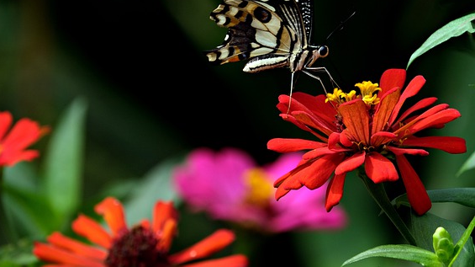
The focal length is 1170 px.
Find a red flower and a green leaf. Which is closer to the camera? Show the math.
Red flower: at (363, 136), depth ≈ 33.7 cm
Green leaf: at (65, 162), depth ≈ 50.6 cm
Compare the depths: 33.7 < 50.6
Answer: red flower
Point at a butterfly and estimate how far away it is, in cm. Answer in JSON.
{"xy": [269, 8], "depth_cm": 41.5}
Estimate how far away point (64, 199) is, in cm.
48.9
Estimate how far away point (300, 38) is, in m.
0.420
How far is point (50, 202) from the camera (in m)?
0.488
